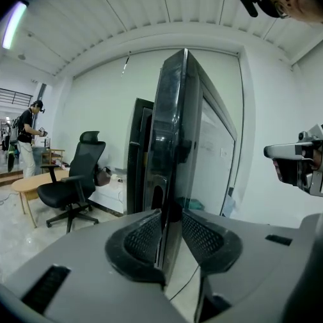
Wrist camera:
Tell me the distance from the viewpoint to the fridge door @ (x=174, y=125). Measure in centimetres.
9.1
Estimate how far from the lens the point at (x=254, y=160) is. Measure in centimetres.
69.7
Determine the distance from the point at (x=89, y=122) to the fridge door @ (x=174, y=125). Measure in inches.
74.0
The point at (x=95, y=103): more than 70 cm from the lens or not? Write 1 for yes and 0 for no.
1
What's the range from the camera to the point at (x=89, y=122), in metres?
1.385
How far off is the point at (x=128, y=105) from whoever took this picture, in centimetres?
118.9
